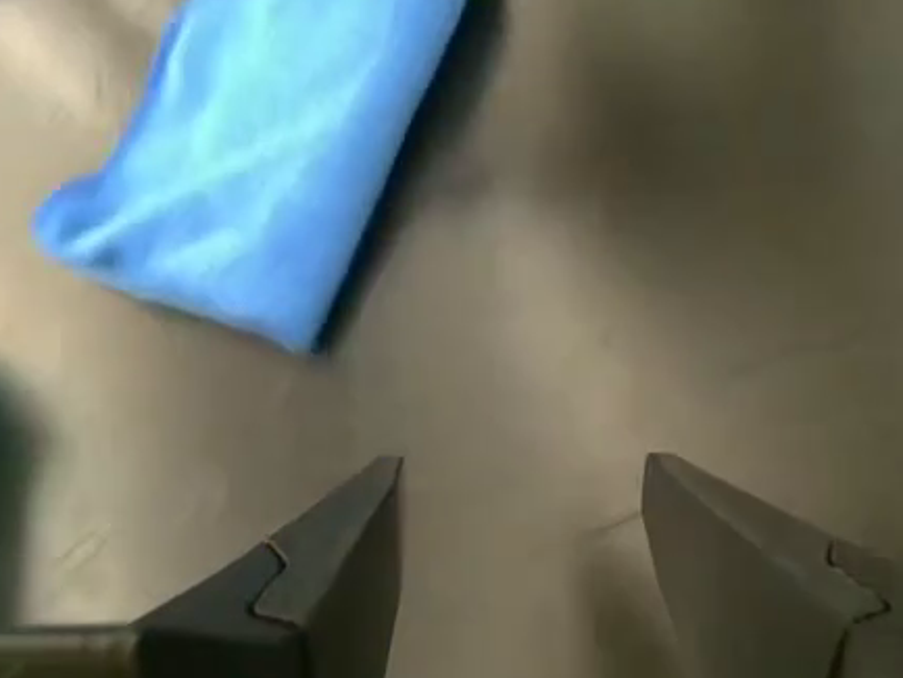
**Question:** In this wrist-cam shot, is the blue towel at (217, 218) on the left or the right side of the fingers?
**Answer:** I'd say left.

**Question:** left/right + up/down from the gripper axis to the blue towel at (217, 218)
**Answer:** It's 0.09 m to the left and 0.03 m up.

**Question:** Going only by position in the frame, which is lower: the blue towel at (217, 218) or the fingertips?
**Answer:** In the frame, the fingertips appear lower than the blue towel at (217, 218).

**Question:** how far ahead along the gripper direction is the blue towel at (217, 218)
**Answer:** Something like 0.13 m.

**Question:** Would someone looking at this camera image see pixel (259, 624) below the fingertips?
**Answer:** Yes.

